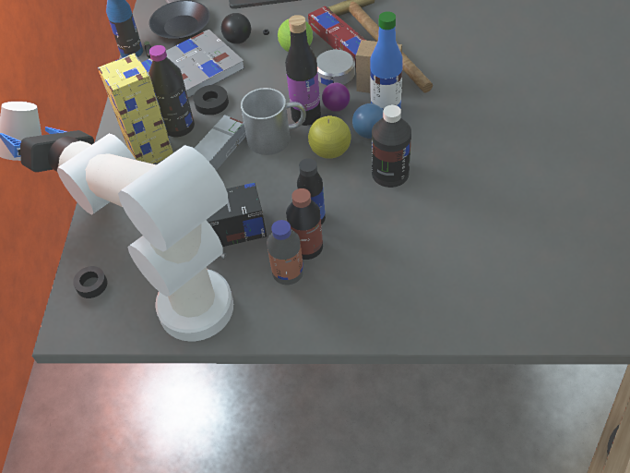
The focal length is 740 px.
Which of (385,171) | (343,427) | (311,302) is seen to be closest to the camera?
(311,302)

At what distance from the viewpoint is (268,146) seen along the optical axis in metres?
1.425

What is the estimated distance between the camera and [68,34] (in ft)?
7.239

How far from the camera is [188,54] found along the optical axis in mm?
1610

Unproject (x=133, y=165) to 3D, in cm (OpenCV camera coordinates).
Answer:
(-25.6, -9.9, 104.3)

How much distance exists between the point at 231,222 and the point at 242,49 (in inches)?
21.37

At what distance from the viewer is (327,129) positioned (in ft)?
4.504

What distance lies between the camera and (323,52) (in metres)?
1.621

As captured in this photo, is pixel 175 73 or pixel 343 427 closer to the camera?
pixel 175 73

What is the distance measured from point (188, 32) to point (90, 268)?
66.5 cm

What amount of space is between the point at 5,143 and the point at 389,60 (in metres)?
0.709

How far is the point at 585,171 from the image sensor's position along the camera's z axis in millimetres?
1369

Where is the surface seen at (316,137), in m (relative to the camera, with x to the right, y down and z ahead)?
(0.003, -0.184, 1.378)

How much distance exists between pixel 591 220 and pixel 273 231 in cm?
56.3

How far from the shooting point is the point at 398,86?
4.629ft

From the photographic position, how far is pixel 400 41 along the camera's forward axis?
1.627 m
